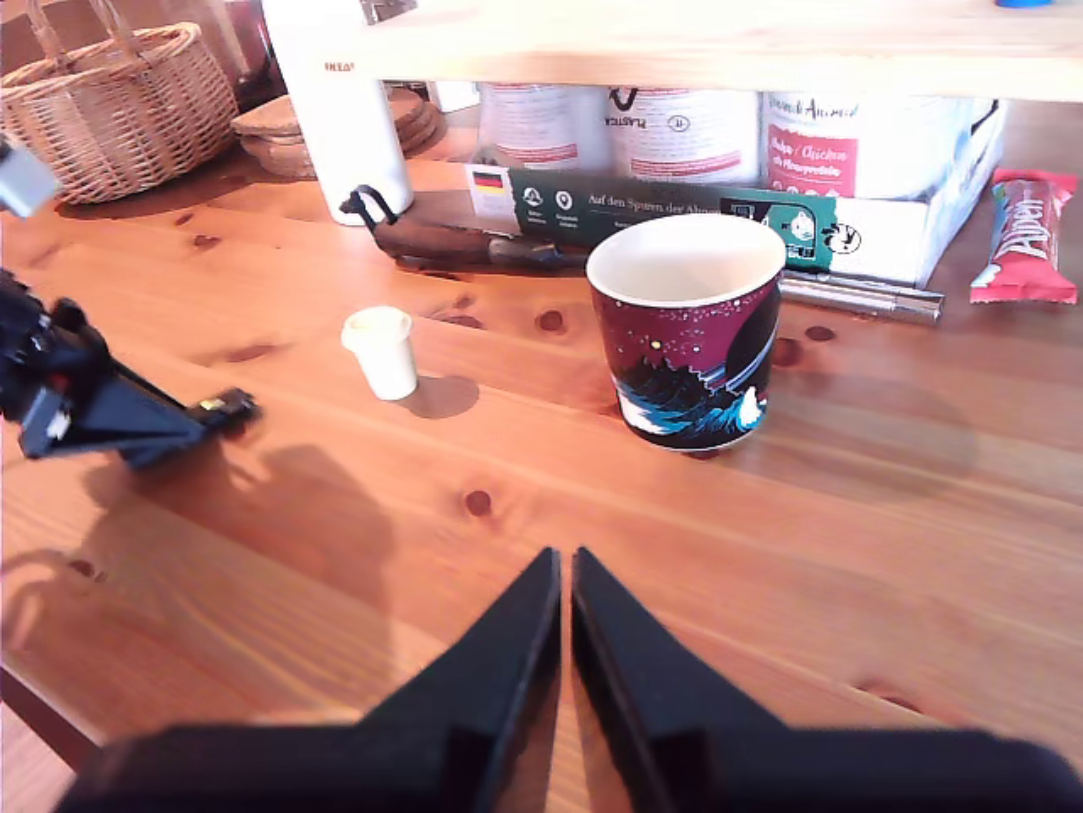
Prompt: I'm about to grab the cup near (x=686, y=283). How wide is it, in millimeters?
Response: 73 mm

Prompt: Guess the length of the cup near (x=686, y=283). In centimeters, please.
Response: 10.9 cm

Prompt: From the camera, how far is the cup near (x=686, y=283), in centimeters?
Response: 36.5 cm

